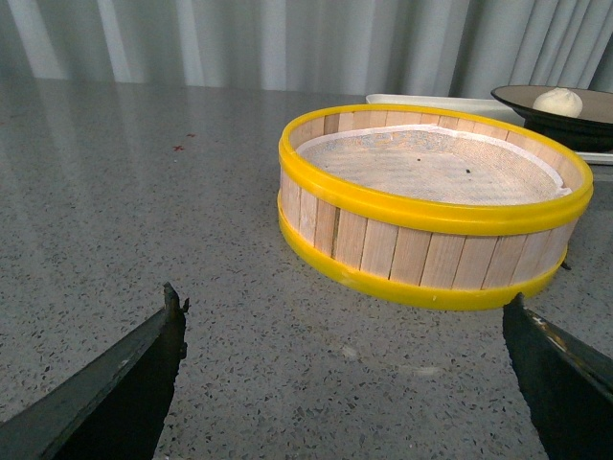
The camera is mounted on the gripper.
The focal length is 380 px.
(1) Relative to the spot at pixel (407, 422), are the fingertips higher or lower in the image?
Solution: The fingertips are higher in the image.
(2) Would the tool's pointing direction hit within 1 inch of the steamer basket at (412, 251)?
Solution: no
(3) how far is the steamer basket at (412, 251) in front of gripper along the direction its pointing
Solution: It's 3.8 inches.
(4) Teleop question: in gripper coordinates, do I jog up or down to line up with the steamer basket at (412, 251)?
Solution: Go down.
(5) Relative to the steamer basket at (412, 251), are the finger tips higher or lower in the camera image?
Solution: The finger tips are lower in the camera image.
